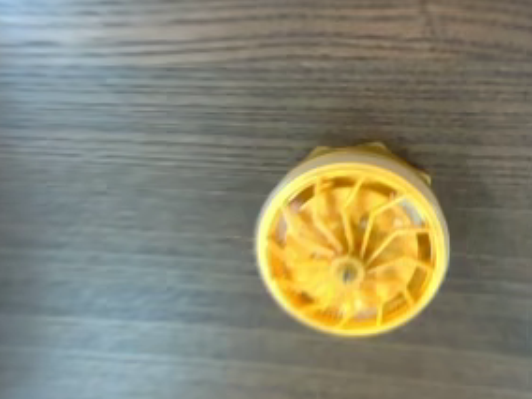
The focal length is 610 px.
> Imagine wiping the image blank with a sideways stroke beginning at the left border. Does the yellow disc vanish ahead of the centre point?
No
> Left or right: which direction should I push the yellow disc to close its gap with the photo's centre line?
Left
